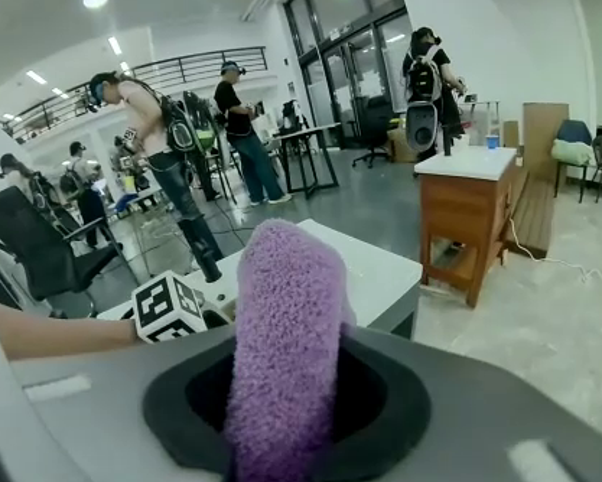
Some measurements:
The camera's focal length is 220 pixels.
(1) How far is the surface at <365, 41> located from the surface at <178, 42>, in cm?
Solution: Around 494.5 cm.
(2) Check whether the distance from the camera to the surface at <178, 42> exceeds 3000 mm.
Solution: Yes.
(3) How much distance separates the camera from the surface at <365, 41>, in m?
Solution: Around 3.275 m.
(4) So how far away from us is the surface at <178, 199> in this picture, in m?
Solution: Around 1.298 m.
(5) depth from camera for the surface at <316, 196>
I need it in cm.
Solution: Around 254.4 cm.
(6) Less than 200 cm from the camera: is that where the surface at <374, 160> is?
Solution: No.
